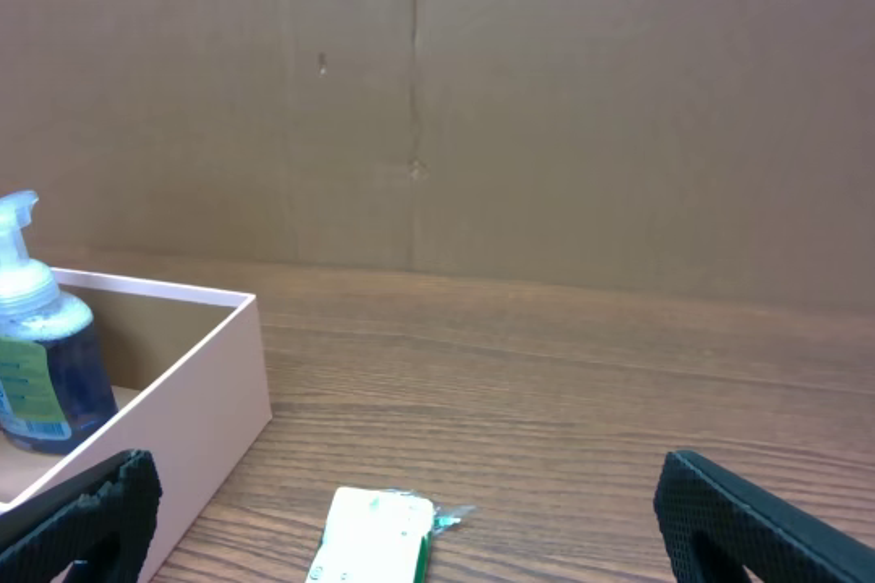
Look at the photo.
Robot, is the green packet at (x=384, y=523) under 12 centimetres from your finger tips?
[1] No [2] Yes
1
